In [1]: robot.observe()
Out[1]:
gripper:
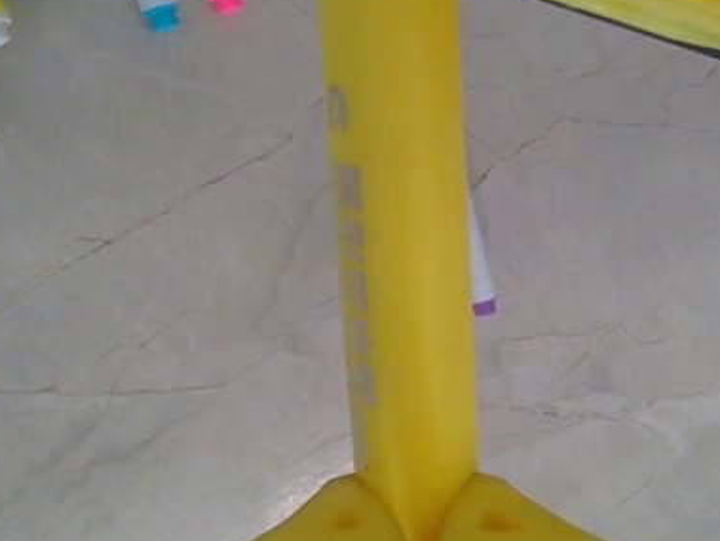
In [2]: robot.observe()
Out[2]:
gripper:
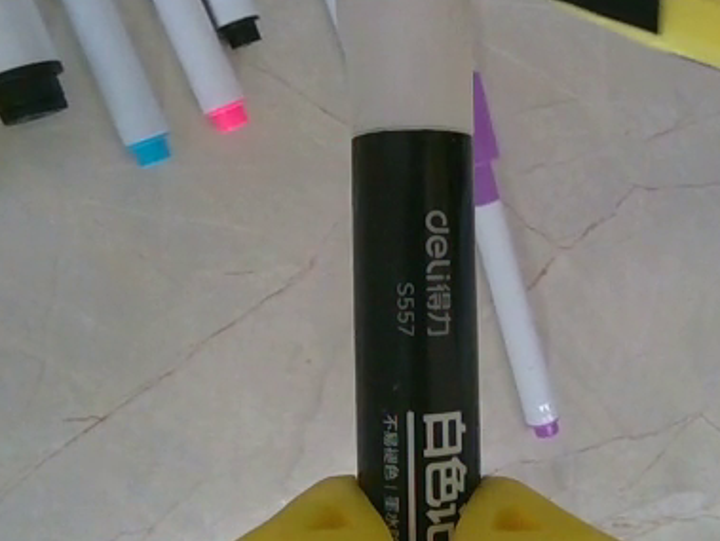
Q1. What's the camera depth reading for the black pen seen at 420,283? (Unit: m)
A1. 0.08 m

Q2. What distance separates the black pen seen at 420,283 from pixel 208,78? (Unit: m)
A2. 0.10 m

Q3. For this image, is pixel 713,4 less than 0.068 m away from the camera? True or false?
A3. false

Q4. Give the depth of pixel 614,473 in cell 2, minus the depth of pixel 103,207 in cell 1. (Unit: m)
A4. 0.04 m

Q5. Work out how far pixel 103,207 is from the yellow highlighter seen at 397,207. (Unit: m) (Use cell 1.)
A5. 0.14 m

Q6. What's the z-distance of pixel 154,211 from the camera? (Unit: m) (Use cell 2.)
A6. 0.17 m

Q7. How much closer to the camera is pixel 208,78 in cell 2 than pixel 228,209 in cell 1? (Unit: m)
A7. 0.05 m

